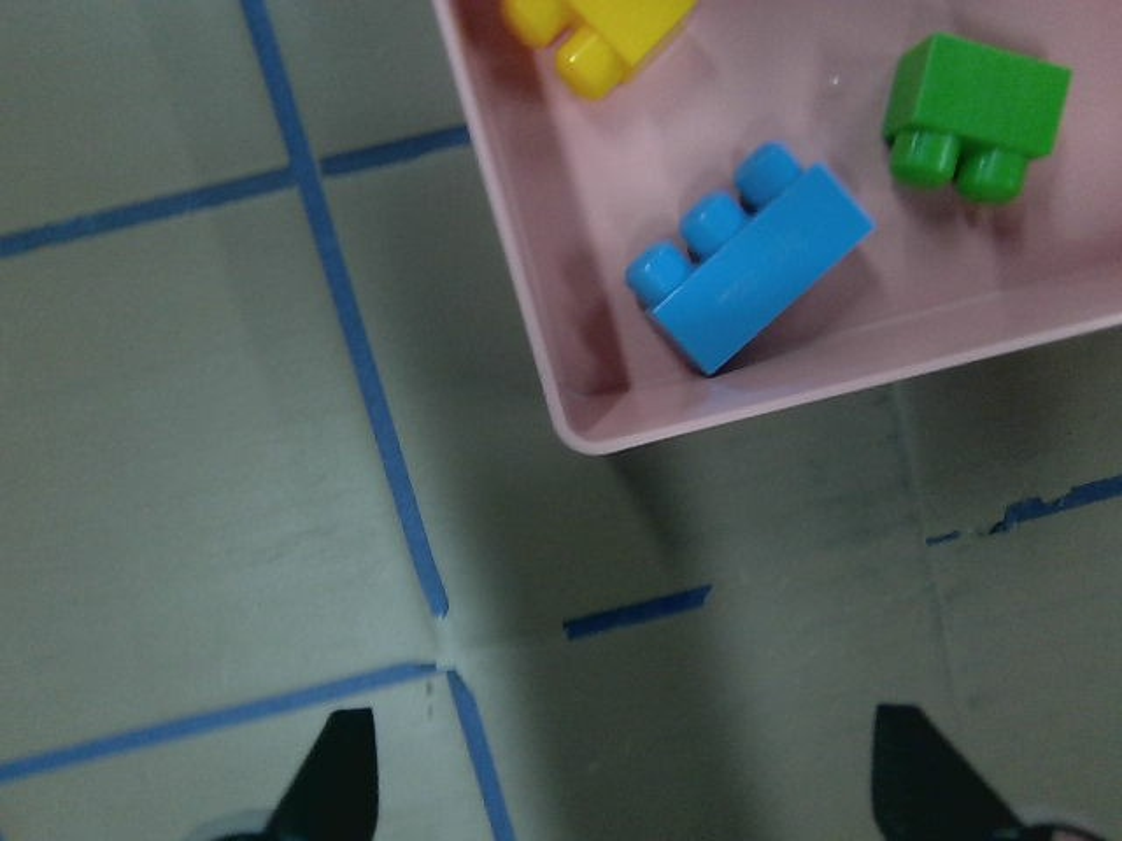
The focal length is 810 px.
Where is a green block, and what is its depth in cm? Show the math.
Pixel: (975, 109)
Opposite edges: (891, 100), (1054, 141)
Size in the image = √((1054 - 891)² + (141 - 100)²) = 168 px
Physical size ≈ 6.8 cm
Distance from the camera = focal length · physical size / size in the image = 810 · 6.8 / 168 = 32.8 cm
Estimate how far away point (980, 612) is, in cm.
40.2
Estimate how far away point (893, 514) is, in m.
0.394
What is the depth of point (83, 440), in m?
0.369
